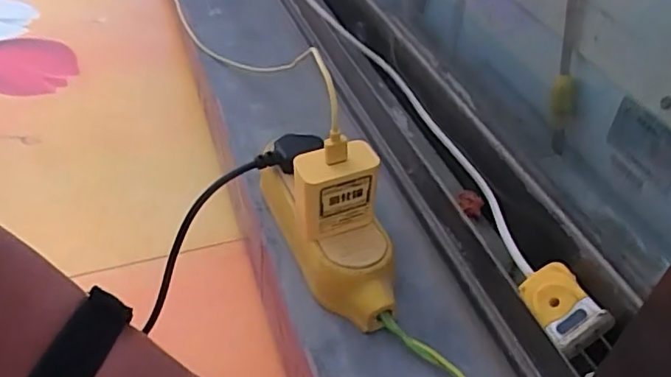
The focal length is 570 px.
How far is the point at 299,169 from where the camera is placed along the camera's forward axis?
0.351 metres

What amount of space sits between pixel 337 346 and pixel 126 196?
35.8 centimetres

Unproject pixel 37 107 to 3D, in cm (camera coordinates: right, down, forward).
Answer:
(-36.5, -9.9, 69.7)

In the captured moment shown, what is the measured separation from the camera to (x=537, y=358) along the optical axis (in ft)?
1.021

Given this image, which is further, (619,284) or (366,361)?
(366,361)

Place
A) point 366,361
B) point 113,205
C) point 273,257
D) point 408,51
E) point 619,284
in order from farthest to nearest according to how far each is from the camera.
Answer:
1. point 113,205
2. point 408,51
3. point 273,257
4. point 366,361
5. point 619,284

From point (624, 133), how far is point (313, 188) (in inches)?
10.25

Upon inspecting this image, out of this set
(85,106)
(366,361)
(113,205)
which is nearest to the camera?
(366,361)

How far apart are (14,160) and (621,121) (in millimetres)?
599

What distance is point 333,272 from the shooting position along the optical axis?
0.357 metres

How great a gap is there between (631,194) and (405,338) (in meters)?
0.223

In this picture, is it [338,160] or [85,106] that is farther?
[85,106]

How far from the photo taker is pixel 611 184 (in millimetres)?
456

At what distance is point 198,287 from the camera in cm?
50.4

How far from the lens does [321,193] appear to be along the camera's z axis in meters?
0.348

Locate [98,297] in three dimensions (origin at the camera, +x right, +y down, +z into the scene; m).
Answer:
(-0.110, 0.051, 0.264)

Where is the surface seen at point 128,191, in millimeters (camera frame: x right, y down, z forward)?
(-224, 3, 616)

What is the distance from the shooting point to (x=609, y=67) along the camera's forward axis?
45.5cm

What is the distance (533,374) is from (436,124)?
20.6 cm

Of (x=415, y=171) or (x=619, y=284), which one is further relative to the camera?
(x=415, y=171)

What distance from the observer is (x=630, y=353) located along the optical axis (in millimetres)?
253

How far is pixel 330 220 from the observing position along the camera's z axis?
1.199 feet

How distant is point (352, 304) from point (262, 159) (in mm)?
130
